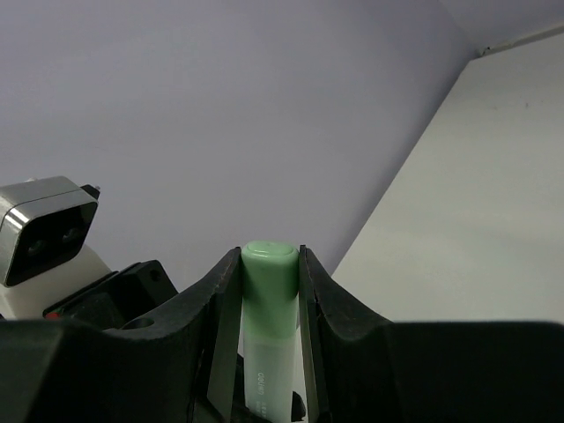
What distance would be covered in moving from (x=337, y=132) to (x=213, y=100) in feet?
0.728

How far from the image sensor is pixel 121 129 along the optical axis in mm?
507

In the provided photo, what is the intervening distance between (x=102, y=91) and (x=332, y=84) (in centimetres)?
36.5

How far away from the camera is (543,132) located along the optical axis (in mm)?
430

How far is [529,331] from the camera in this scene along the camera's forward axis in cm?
3.3

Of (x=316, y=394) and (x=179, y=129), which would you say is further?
(x=179, y=129)

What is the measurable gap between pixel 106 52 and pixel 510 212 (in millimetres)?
570

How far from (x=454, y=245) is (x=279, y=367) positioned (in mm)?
360

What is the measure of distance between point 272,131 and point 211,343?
531 mm

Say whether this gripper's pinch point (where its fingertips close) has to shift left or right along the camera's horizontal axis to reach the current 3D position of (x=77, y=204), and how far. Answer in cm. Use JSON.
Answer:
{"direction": "left", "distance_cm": 9.5}

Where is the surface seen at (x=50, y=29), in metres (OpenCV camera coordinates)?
(-0.311, -0.246, 0.459)

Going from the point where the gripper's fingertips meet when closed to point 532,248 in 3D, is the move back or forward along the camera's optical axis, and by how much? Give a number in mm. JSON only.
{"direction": "forward", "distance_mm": 211}

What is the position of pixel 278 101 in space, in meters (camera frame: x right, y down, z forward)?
(-0.008, -0.187, 0.579)

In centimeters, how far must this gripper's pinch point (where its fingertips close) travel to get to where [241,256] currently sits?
1.8

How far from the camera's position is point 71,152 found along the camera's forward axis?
1.607 feet

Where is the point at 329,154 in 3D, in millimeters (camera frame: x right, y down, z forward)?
(81, -106, 625)

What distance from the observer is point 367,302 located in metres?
0.512

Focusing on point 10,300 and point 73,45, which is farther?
point 73,45

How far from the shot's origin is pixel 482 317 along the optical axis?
0.362 m

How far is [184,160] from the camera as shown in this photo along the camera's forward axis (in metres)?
0.544

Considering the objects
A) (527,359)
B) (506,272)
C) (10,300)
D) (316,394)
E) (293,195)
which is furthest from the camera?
(293,195)

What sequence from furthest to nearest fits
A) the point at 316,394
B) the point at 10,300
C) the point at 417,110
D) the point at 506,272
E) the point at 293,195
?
1. the point at 417,110
2. the point at 293,195
3. the point at 506,272
4. the point at 10,300
5. the point at 316,394

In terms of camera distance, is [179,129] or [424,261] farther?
[179,129]

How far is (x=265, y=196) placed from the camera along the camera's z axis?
1.960 ft

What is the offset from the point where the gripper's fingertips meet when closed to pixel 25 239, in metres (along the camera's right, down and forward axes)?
(-0.109, -0.008, 0.004)

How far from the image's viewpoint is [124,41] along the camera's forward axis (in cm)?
49.1

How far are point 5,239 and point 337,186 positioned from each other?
1.769 ft
